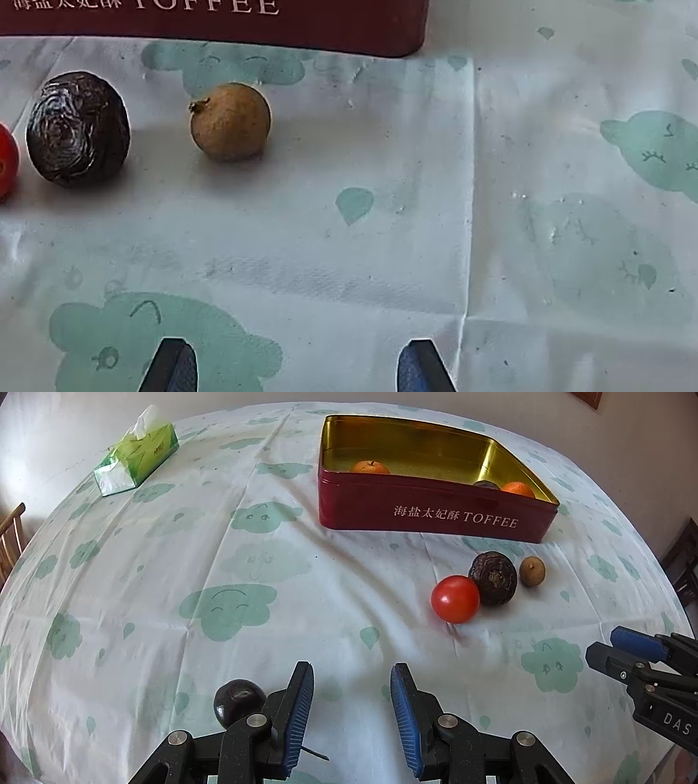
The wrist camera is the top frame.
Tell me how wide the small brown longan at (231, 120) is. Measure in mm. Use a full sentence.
Edge to edge, the small brown longan at (231, 120) spans 26 millimeters.

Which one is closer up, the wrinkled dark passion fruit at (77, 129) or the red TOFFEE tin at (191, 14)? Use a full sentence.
Looking at the wrinkled dark passion fruit at (77, 129) and the red TOFFEE tin at (191, 14), what sits nearer the lens is the wrinkled dark passion fruit.

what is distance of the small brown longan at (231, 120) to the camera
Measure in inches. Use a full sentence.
Measured from the camera, the small brown longan at (231, 120) is 6.7 inches away.

